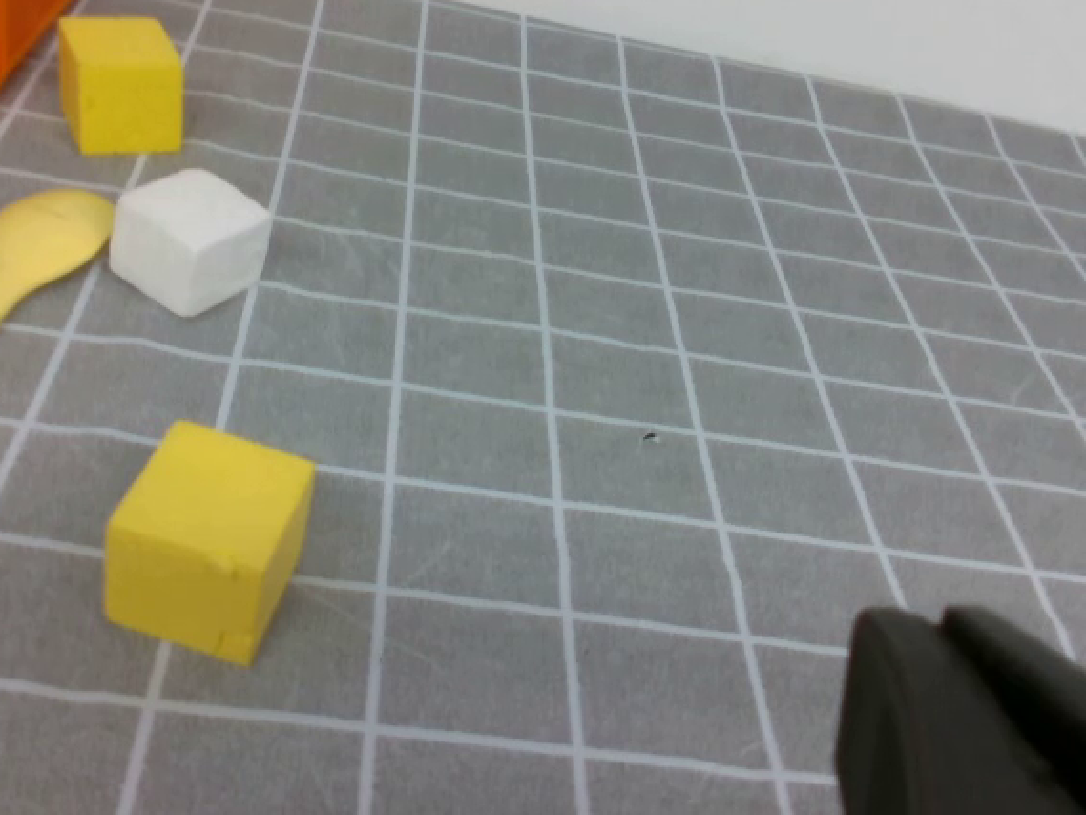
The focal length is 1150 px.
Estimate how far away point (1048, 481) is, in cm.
38.1
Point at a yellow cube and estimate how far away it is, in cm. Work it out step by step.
Position in the image: (205, 537)
Opposite edges: (170, 639), (237, 438)
Apparent span = √((237 - 170)² + (639 - 438)²) = 212 px
Real span ≈ 4.8 cm
Depth = focal length × real span / apparent span = 1150 × 4.8 / 212 = 26.0 cm
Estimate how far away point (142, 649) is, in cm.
26.4
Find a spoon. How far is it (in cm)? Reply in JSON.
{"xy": [44, 233], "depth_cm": 34.9}
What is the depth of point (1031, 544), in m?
0.356
